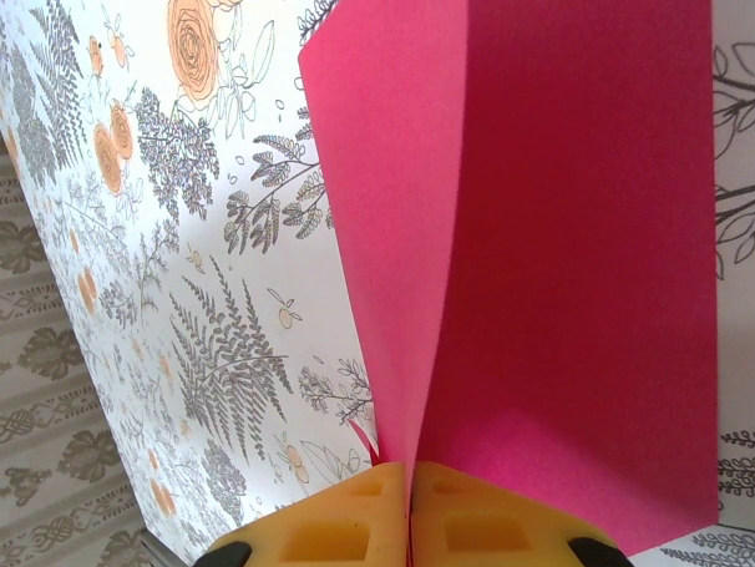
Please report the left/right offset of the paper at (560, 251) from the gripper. Best guess: 0.03 m right.
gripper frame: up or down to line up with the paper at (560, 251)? Shift up.
